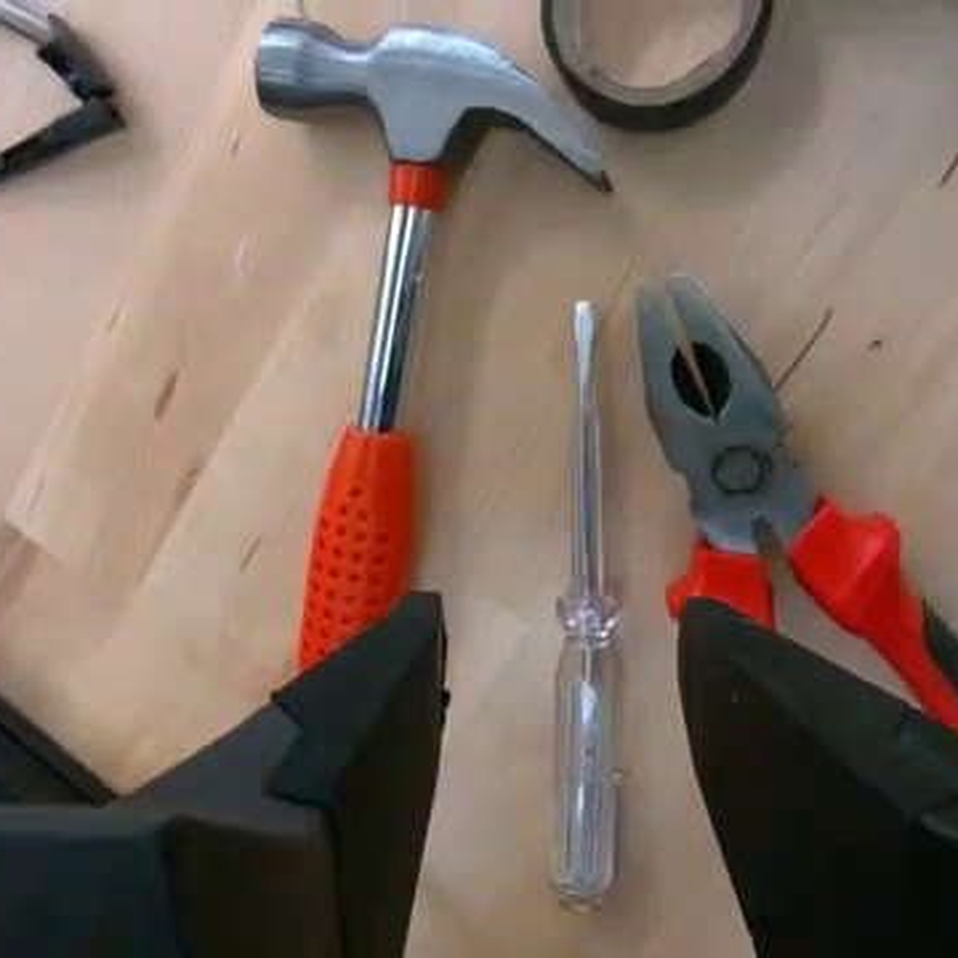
With y measured upward from the image's bottom edge, is the y of the tape roll at pixel 661,41 less than the y of the red-handled hammer at pixel 381,320?

no

If you read the photo like a line of English text, does the tape roll at pixel 661,41 come after or before the middle?

after

If I want to set a napkin beside the red-handled hammer at pixel 381,320 on the side away from the tape roll at pixel 661,41, which side of the red-handled hammer at pixel 381,320 is that in the image, right or left?

left

